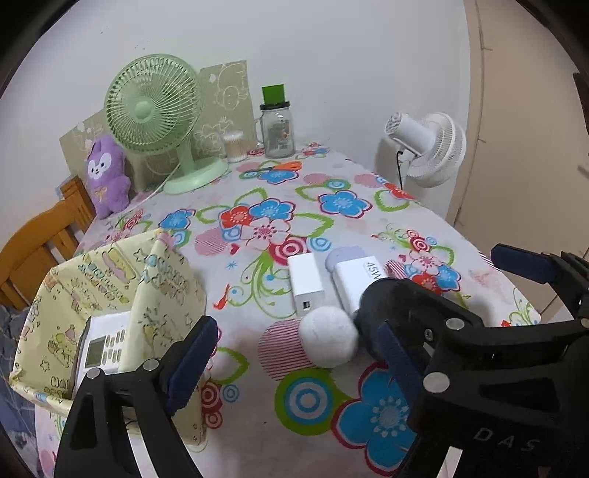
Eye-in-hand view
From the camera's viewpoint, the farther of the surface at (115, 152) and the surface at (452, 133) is the surface at (452, 133).
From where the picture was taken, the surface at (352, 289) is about 19.2 centimeters away.
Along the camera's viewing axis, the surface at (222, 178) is 47.0 centimeters out.
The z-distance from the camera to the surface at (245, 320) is 20.7 centimeters.
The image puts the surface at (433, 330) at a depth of 6.8 centimeters.
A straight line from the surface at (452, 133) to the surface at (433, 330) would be 72.5 centimeters long.
